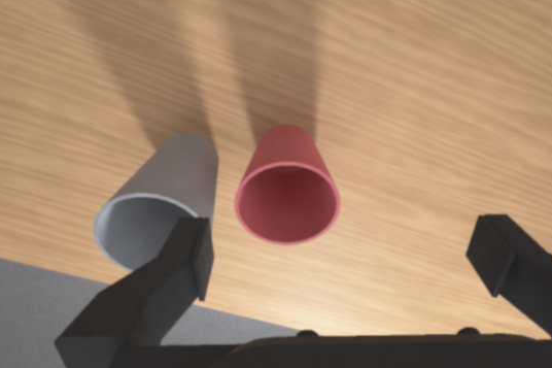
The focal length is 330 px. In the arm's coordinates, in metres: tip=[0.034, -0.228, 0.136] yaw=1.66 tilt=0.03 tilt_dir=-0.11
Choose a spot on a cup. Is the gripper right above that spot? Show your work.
Cup: pixel (286, 190)
Where the gripper would land: (307, 73)
Offset right in the picture ≈ -0.020 m
Offset up in the picture ≈ -0.109 m
Picture right, in the arm's axes = (cos(yaw), sin(yaw)) = (cos(1.66), sin(1.66)) = (-0.089, 0.996)
Picture up, in the arm's axes = (-sin(yaw), cos(yaw)) = (-0.996, -0.089)
Move = offset right · picture right + offset up · picture up = -0.020 · (-0.089, 0.996) + (-0.109) · (-0.996, -0.089) = (0.110, -0.010) m
Goal = tip + move = (0.034, -0.228) + (0.110, -0.010) = (0.144, -0.238) m
Distance to move = √(0.110² + (-0.010)²) = 0.110 m
Lined up (within 0.02 m)? 0.110 ≥ 0.02, so no
